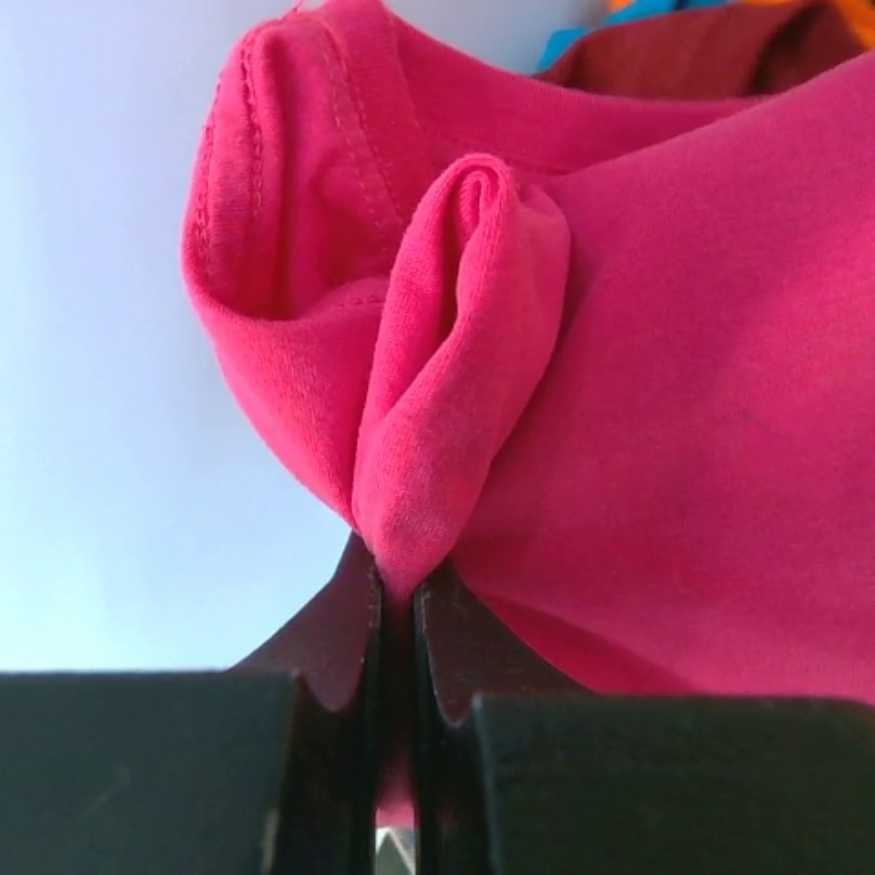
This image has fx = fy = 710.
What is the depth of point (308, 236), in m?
0.13
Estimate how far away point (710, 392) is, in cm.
13.6
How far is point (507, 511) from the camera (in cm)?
13.6
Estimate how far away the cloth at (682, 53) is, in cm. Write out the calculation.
Real size ≈ 9.0 cm
Edge pixels: (557, 62), (859, 42)
Size in pixels = sqrt((859 - 557)^2 + (62 - 42)^2) = 303 px
Distance = focal length * real size / size in pixels = 710 * 9.0 / 303 = 21.1 cm
